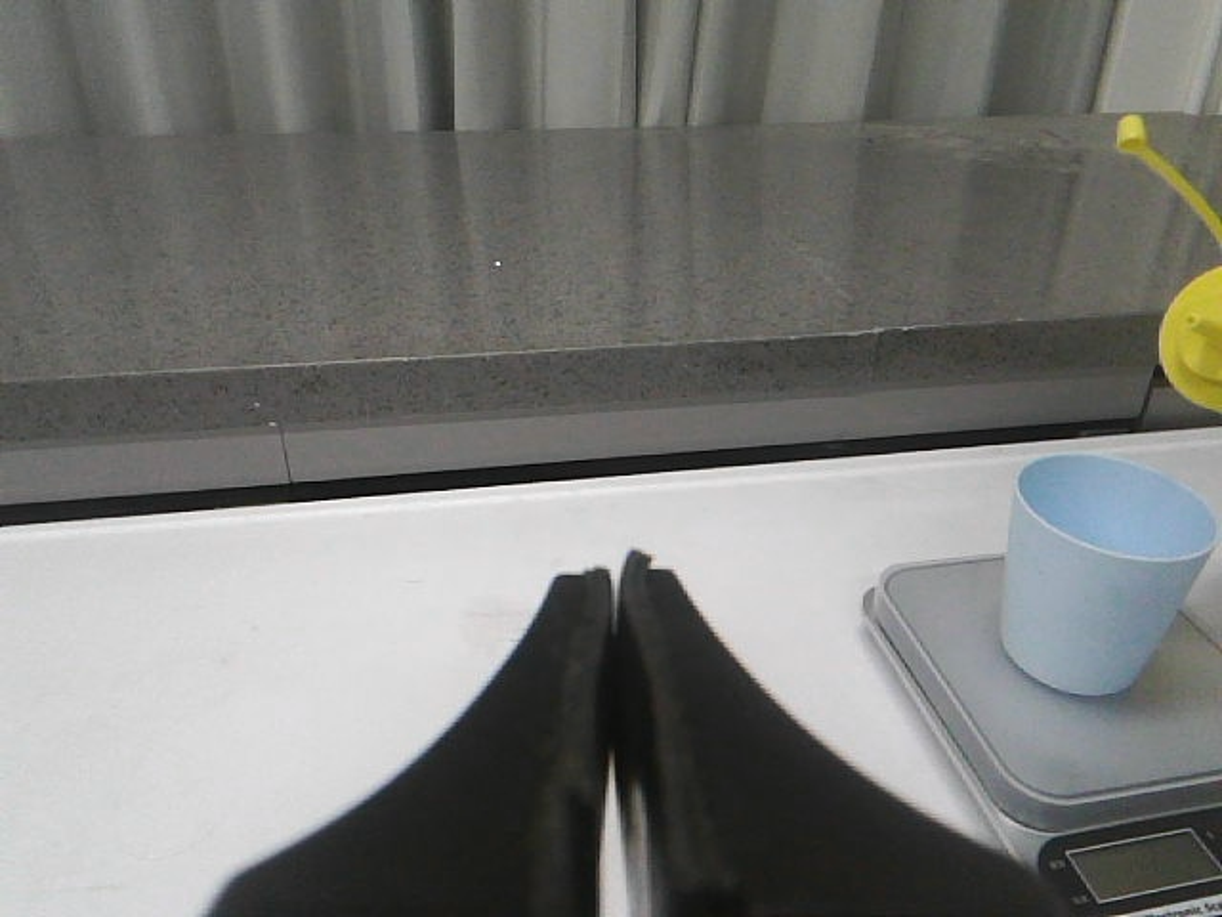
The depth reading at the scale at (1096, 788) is 0.36m.
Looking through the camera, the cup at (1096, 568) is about 0.35m away.
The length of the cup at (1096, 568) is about 0.10m.
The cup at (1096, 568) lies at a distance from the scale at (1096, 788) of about 0.08m.
